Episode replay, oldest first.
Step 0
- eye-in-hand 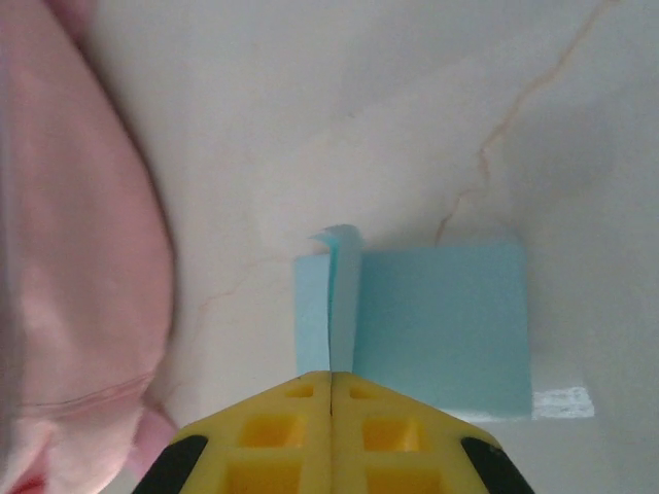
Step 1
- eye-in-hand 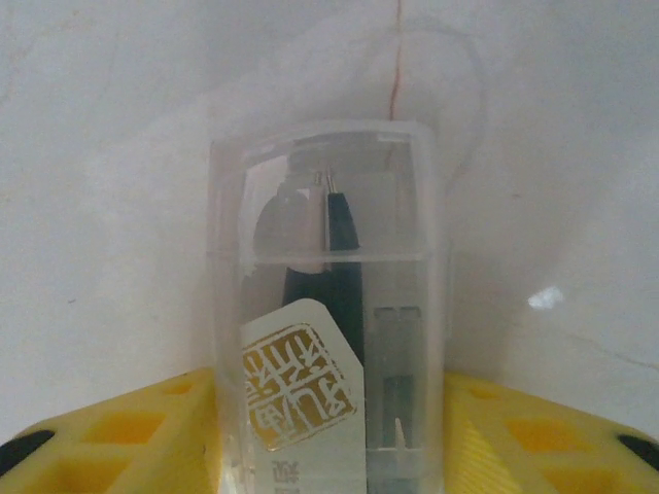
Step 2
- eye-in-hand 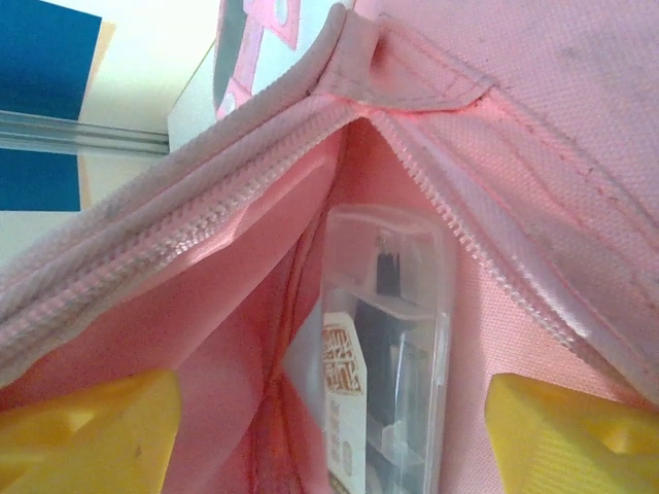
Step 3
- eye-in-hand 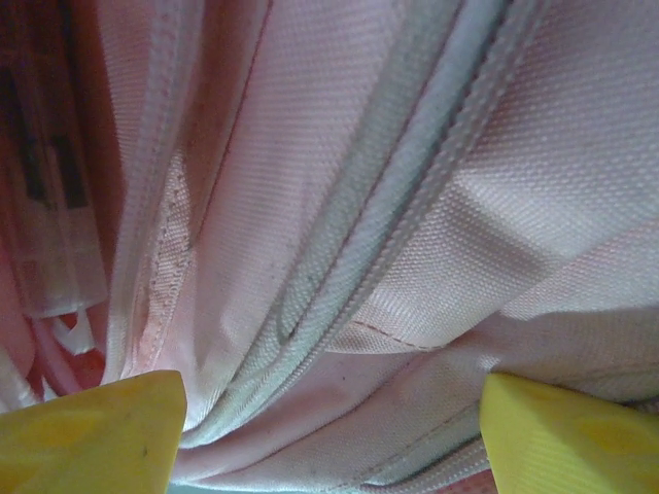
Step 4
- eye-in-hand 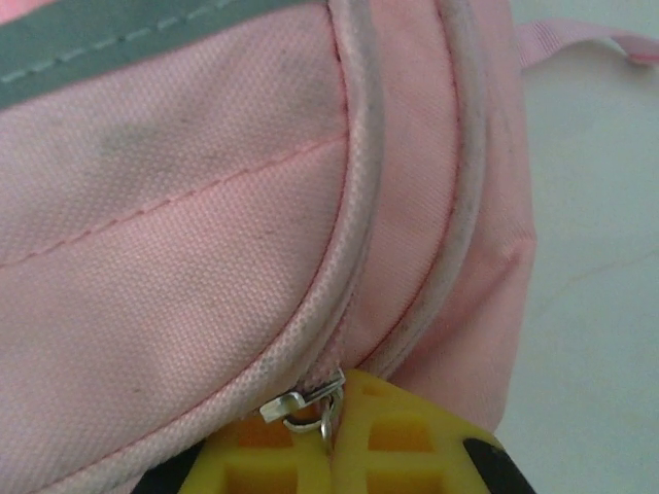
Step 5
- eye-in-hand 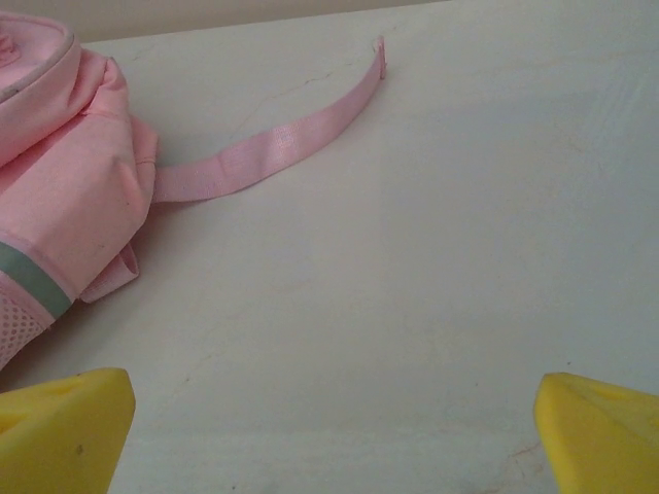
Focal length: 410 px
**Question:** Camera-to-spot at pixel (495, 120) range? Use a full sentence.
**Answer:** Looking through the camera, the spot at pixel (495, 120) is about 253 mm away.

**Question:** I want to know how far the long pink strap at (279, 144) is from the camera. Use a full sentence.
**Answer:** In this image, the depth of the long pink strap at (279, 144) is roughly 253 mm.

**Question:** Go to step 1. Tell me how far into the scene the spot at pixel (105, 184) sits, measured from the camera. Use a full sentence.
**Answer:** In camera coordinates, the spot at pixel (105, 184) has a depth of 86 mm.

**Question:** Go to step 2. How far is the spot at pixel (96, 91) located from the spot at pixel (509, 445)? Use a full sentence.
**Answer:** A string stretched from the spot at pixel (96, 91) to the spot at pixel (509, 445) would measure 679 mm.

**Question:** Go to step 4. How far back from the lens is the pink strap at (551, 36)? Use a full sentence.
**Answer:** The pink strap at (551, 36) is at a depth of 191 mm.

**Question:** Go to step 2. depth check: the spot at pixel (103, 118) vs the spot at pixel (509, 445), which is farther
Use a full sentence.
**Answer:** Comparing how far the spot at pixel (103, 118) and the spot at pixel (509, 445) are from the camera, the farther is the spot at pixel (103, 118).

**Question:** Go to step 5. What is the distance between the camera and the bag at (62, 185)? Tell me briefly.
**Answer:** The scene depth at the bag at (62, 185) is 171 mm.

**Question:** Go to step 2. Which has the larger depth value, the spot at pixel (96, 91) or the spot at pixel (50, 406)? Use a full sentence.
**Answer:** Between the spot at pixel (50, 406) and the spot at pixel (96, 91), the one that lies farther from the camera is the spot at pixel (96, 91).

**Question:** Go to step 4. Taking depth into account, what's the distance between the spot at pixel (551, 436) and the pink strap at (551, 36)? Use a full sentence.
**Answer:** Taking depth into account, the spot at pixel (551, 436) and the pink strap at (551, 36) are 192 mm apart.

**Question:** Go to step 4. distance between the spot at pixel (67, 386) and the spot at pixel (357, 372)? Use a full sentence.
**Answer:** distance from the spot at pixel (67, 386) to the spot at pixel (357, 372) is roughly 54 mm

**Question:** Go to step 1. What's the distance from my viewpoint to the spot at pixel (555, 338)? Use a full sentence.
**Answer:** The spot at pixel (555, 338) has a depth from the camera of 86 mm.

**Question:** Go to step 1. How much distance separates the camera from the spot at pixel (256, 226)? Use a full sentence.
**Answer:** Measured from the camera, the spot at pixel (256, 226) is 84 mm away.

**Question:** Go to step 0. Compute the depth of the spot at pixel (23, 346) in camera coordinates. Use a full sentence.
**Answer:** Measured from the camera, the spot at pixel (23, 346) is 152 mm away.

